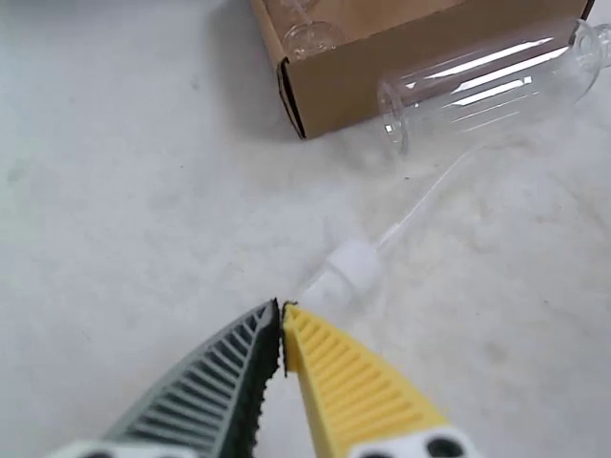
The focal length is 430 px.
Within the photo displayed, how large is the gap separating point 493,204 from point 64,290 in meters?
0.21

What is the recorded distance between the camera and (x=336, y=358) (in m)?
0.10

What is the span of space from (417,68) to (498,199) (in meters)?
0.08

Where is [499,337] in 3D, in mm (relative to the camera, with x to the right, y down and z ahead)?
(76, 42, 170)

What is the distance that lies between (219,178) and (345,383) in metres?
0.17

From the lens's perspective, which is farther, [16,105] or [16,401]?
[16,105]

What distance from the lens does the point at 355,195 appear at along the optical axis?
21.5 cm

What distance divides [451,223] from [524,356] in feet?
0.20

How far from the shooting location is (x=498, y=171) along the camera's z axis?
8.00 inches

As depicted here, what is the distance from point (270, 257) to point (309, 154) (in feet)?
0.21

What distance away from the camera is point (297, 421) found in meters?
0.17

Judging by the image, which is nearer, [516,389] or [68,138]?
[516,389]

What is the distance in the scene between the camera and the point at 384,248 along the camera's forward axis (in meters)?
0.20

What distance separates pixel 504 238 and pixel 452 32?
0.10 meters

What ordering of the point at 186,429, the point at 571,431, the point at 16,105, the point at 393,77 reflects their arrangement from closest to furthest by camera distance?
the point at 186,429 < the point at 571,431 < the point at 393,77 < the point at 16,105

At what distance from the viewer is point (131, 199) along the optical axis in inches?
9.58

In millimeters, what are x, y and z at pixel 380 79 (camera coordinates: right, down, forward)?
(37, -75, 215)

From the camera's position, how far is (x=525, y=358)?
0.540 ft

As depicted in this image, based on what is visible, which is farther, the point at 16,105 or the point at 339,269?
the point at 16,105

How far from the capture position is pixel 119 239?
0.23 m

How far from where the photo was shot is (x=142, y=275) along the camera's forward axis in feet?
0.70

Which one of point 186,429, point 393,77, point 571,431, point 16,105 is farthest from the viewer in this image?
point 16,105

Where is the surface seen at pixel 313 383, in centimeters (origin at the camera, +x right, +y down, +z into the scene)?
(0.2, 3.4, 9.7)
